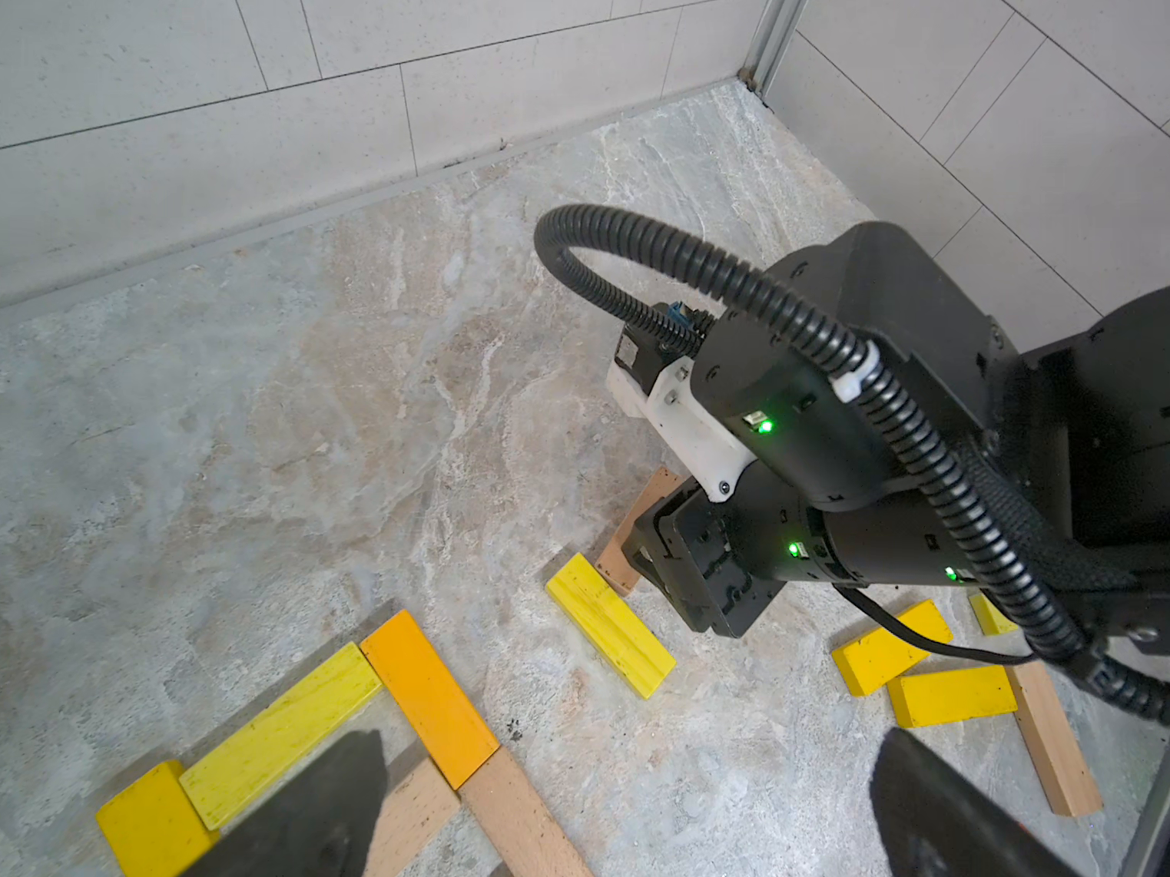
Please estimate the real-world length of the orange block @ <457, 736>, taking its longest visible dimension.
A) 15 centimeters B) 9 centimeters
Answer: B) 9 centimeters
depth from camera for the yellow block @ <227, 782>
A) 94 centimeters B) 25 centimeters C) 48 centimeters
Answer: B) 25 centimeters
How far does the camera sit from the orange block @ <457, 736>?
A) 27 centimeters B) 50 centimeters
Answer: A) 27 centimeters
How far back from the lens is the yellow bar @ <150, 823>?
A) 44 centimeters B) 23 centimeters
Answer: B) 23 centimeters
